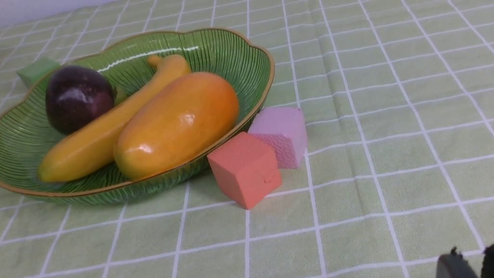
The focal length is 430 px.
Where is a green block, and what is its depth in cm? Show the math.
Pixel: (31, 73)
Opposite edges: (22, 80), (51, 59)
Size in pixels = sqrt((51 - 22)**2 + (80 - 59)**2) = 36 px
True size ~ 3.8 cm
Distance = focal length * true size / size in pixels = 430 * 3.8 / 36 = 45.4 cm
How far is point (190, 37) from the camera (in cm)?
46.4
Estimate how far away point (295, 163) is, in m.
0.33
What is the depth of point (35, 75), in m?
0.47
